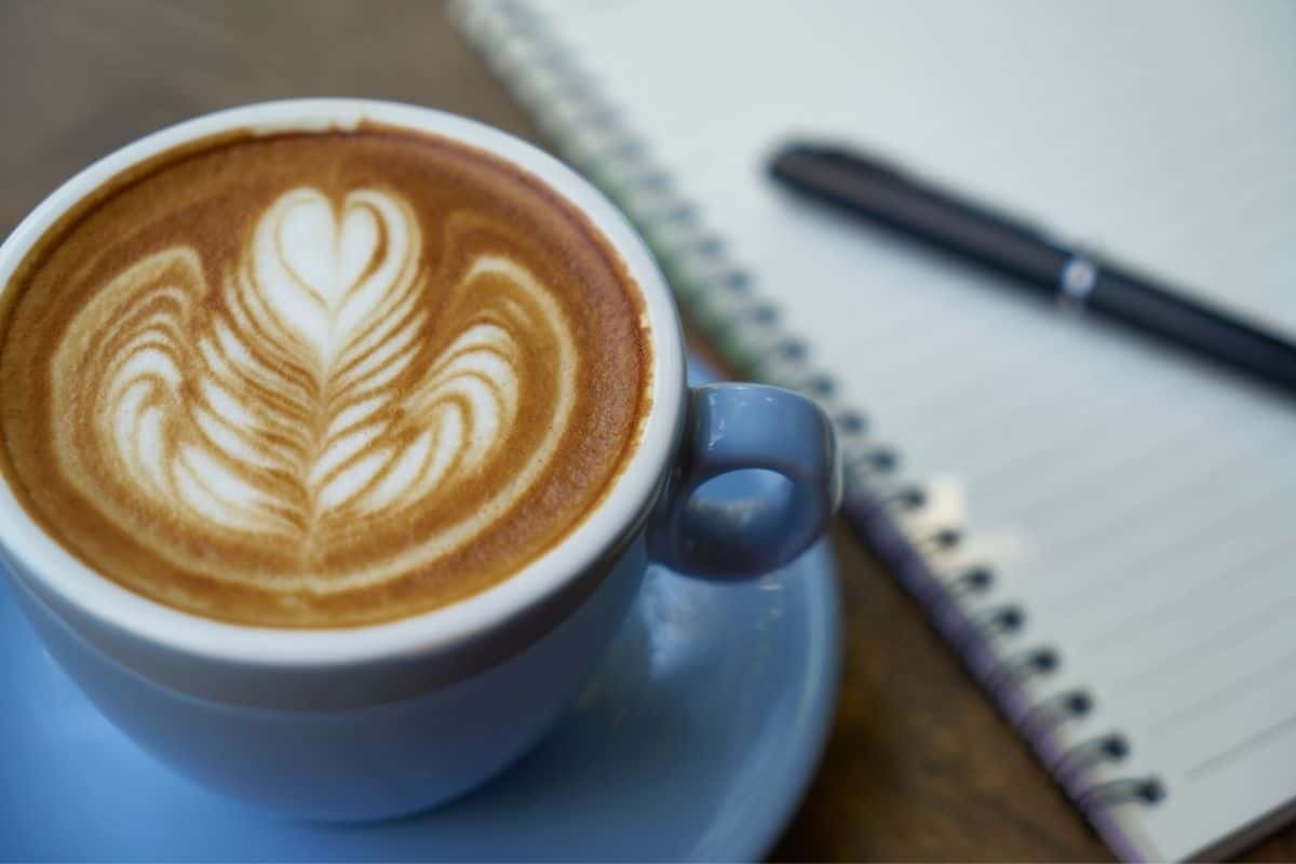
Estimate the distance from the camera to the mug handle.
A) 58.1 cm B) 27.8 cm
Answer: B
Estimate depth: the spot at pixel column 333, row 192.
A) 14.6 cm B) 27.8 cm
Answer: B
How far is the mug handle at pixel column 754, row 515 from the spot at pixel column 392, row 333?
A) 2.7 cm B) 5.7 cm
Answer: B
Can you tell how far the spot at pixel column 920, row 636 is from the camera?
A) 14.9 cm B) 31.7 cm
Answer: B
